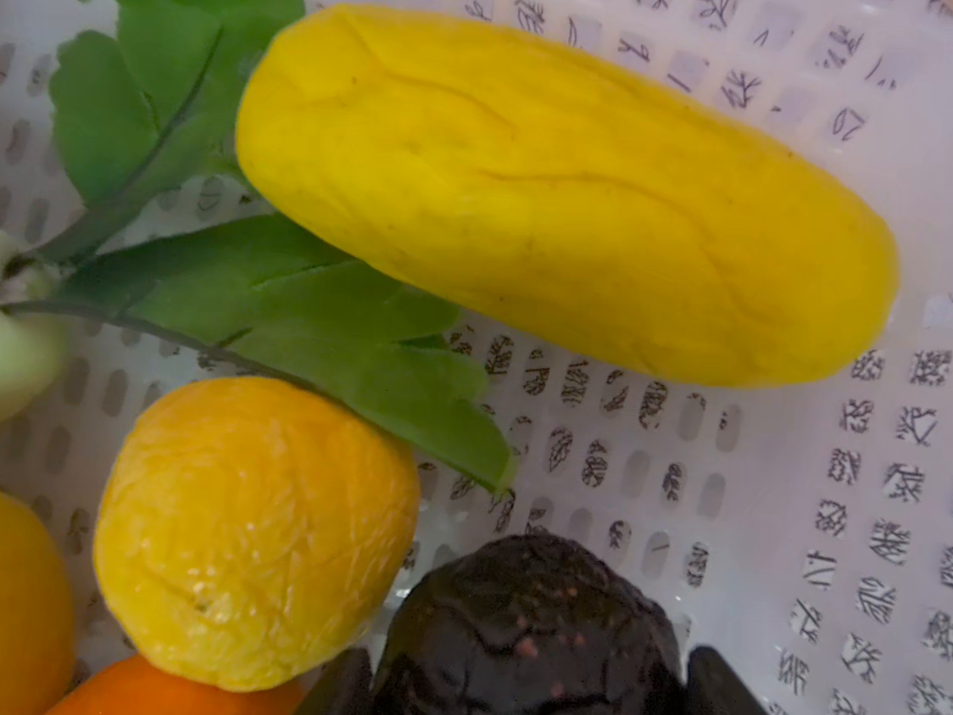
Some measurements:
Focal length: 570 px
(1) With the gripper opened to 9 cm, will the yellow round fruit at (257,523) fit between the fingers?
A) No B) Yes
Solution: B) Yes
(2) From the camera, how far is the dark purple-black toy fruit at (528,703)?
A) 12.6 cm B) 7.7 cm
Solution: B) 7.7 cm
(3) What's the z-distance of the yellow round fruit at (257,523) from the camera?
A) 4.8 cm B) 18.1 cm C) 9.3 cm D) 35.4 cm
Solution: C) 9.3 cm
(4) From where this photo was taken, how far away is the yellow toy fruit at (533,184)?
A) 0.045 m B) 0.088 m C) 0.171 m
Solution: B) 0.088 m
